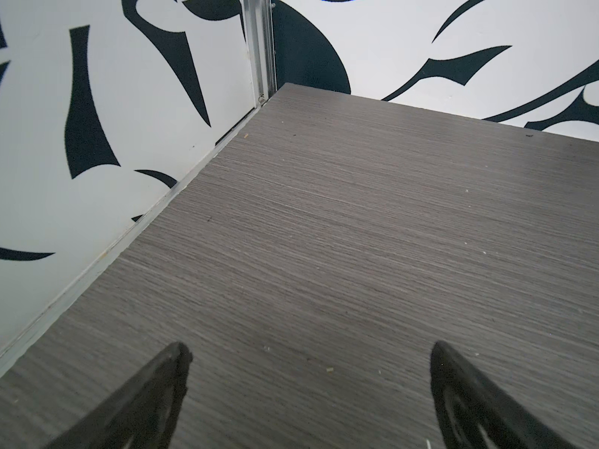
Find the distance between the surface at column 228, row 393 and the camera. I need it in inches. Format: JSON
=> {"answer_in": 6}
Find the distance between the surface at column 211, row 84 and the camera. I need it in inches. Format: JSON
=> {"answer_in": 14}
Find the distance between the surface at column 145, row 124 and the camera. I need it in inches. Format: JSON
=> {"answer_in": 11}
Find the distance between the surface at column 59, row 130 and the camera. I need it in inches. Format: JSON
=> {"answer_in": 8}
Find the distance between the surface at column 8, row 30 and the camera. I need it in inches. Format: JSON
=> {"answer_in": 7}
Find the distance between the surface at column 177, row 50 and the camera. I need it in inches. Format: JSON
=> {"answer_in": 11}
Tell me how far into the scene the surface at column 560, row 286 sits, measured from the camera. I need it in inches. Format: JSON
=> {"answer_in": 7}
